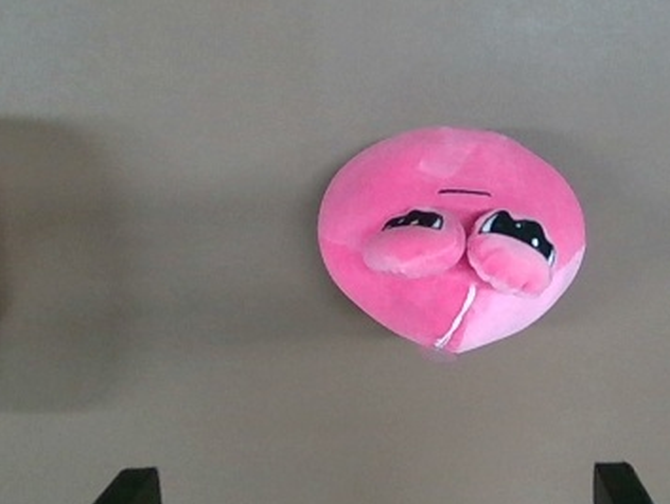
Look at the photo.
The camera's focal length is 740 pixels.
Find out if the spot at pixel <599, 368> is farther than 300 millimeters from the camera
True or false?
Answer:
true
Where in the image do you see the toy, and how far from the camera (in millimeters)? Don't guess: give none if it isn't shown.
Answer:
<451, 237>, 421 millimeters
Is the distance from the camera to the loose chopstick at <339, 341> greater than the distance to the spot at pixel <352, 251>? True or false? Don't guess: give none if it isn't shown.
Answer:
none
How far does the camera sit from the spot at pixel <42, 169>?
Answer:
approximately 641 millimeters
